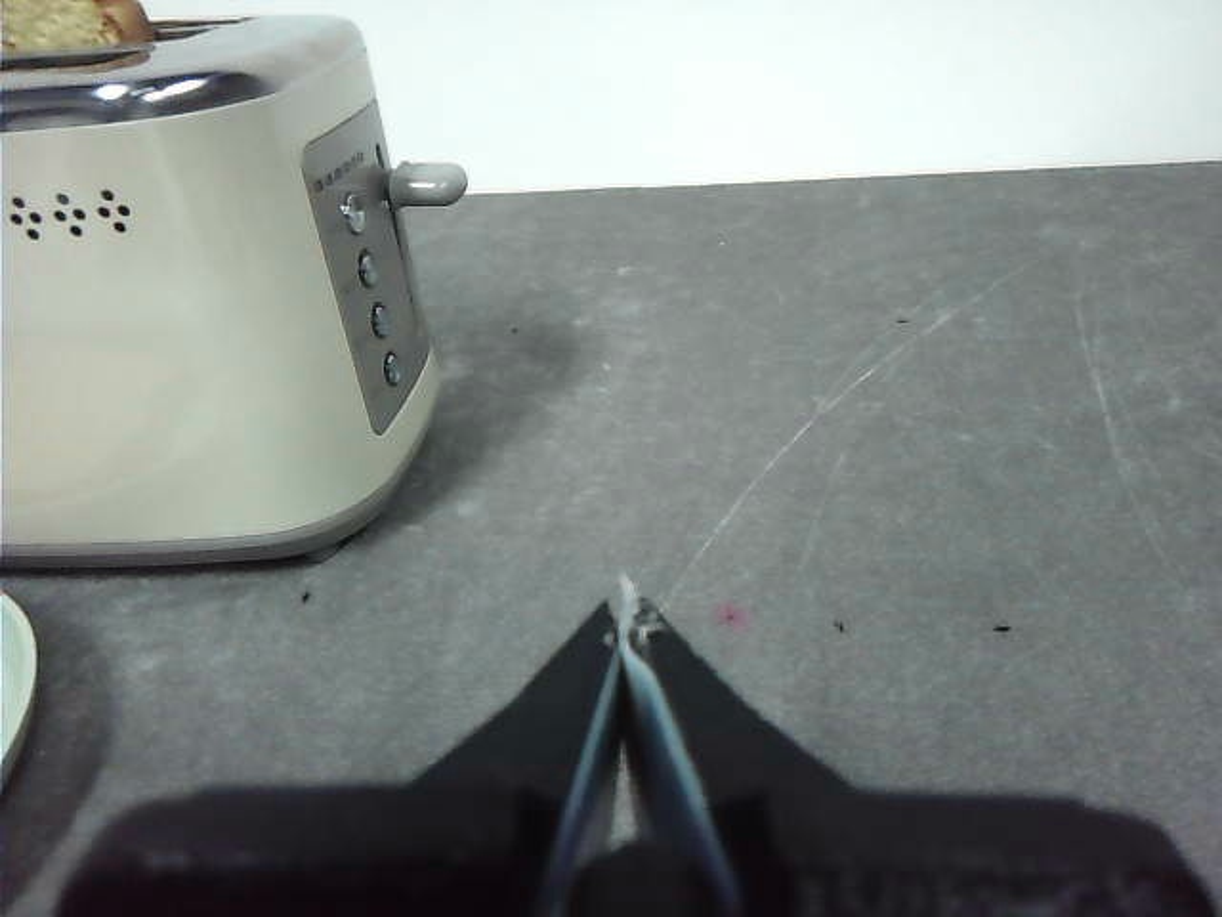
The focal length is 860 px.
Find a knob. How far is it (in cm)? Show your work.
Position in the image: (417, 182)
Endpoints: (388, 185), (466, 185)
Size in the image = 466 - 388 = 78 px
Real size ~ 3.1 cm
Depth = focal length * real size / size in the image = 860 * 3.1 / 78 = 34.2 cm
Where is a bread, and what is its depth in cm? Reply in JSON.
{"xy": [111, 29], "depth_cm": 31.9}
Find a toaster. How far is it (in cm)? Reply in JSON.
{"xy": [218, 392], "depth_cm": 29.1}
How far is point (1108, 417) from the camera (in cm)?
39.4
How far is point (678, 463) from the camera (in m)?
0.388
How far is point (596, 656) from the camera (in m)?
0.107
